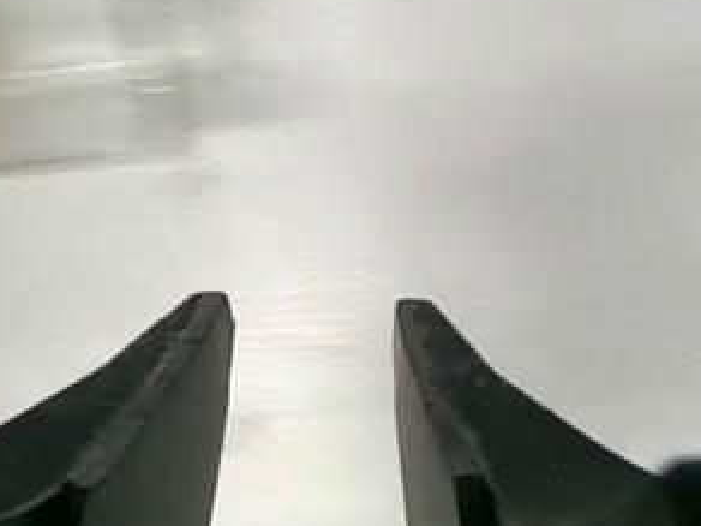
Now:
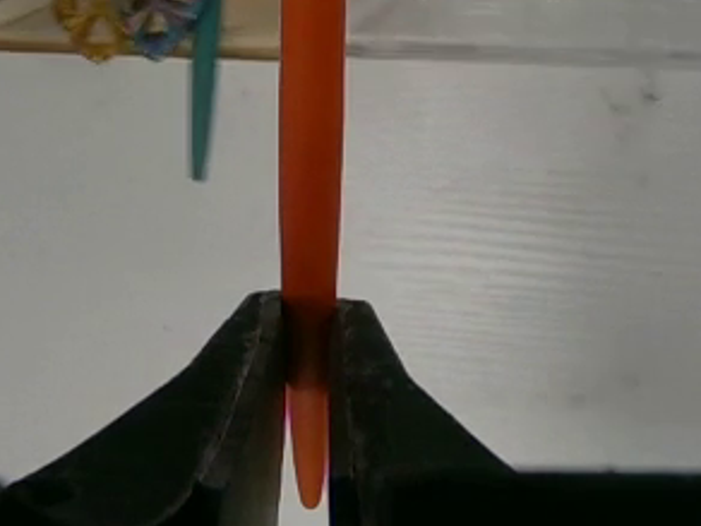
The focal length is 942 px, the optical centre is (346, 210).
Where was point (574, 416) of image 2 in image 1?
hidden
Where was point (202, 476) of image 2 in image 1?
on the gripper
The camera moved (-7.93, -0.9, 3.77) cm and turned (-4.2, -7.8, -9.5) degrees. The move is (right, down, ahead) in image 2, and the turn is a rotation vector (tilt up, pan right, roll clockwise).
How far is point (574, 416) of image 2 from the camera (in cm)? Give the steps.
Same point in image 1: hidden, so can't triangulate
Depth by eye ≈ 27.0 cm
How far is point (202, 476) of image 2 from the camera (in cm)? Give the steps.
Same point in image 1: it moves with the camera, so can't triangulate
Depth by eye ≈ 8.1 cm
